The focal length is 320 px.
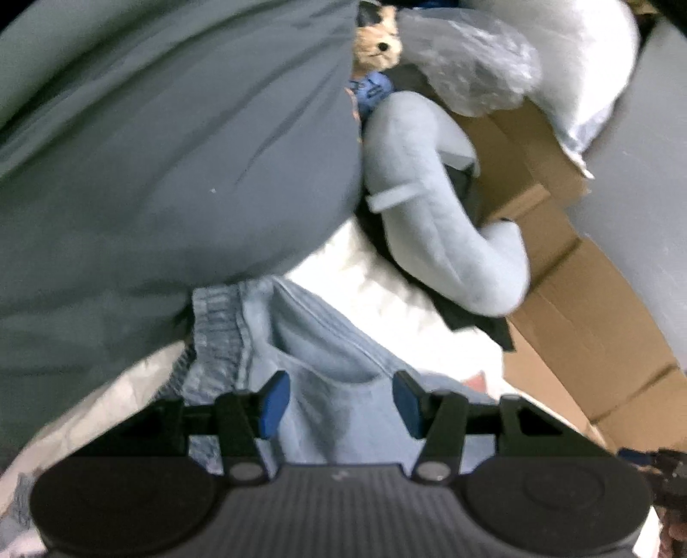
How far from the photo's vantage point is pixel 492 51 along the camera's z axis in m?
0.242

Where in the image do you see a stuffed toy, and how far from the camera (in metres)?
(378, 39), 0.255 metres

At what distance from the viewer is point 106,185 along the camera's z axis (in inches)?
5.75

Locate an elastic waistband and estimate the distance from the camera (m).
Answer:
(216, 326), 0.211 m

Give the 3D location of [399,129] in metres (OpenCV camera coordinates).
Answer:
(0.059, -0.163, 0.278)

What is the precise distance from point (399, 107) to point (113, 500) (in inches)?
14.08

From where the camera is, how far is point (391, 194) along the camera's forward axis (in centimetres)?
27.3

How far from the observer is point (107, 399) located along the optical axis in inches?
8.26

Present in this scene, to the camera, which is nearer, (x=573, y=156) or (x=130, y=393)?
(x=130, y=393)

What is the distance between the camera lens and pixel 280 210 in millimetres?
244

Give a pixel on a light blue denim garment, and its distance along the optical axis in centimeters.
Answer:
[326, 356], 21.5 centimeters

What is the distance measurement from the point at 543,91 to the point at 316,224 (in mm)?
341

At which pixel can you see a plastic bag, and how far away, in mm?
(467, 73), 287 mm

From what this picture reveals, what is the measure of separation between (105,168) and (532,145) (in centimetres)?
47.3

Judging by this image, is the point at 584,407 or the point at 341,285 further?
the point at 584,407

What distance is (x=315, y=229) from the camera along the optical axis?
0.903 feet

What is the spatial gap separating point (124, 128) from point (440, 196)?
0.258 meters

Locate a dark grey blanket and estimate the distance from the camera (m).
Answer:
(171, 150), 0.165 m

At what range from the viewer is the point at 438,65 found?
29.9 centimetres

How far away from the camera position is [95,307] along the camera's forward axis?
0.181 meters

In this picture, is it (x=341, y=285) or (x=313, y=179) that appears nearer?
(x=313, y=179)

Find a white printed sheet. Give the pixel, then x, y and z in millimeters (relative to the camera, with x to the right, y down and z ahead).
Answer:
[364,279], at (25, -16, 324)

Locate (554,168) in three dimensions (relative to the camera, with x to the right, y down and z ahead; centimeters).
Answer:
(29.7, -17.4, 33.9)
